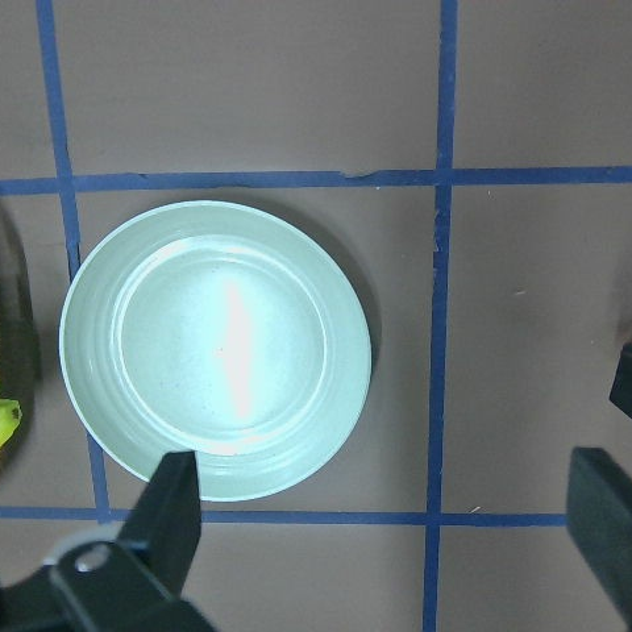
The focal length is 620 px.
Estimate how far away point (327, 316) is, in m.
0.40
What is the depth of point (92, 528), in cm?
45.5
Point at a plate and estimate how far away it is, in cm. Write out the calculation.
Location: (215, 332)
Opposite edges: (65, 301), (364, 397)
Span in the image = √((364 − 65)² + (397 − 301)²) = 314 px
Physical span ≈ 19.7 cm
Depth = focal length × physical span / span in the image = 620 × 19.7 / 314 = 38.9 cm
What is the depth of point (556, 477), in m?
0.43
